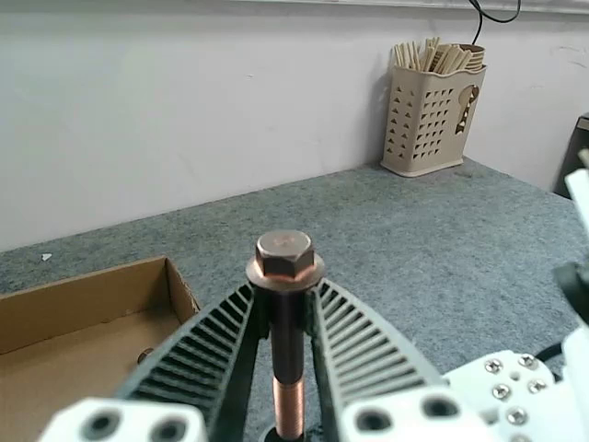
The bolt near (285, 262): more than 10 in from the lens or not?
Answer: No.
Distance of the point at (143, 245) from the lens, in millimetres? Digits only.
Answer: 447
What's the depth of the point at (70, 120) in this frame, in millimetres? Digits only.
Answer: 413
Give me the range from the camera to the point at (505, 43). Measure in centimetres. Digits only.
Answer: 79.4
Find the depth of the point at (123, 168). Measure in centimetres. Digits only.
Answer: 46.5
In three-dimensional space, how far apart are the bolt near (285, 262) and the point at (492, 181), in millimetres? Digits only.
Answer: 662
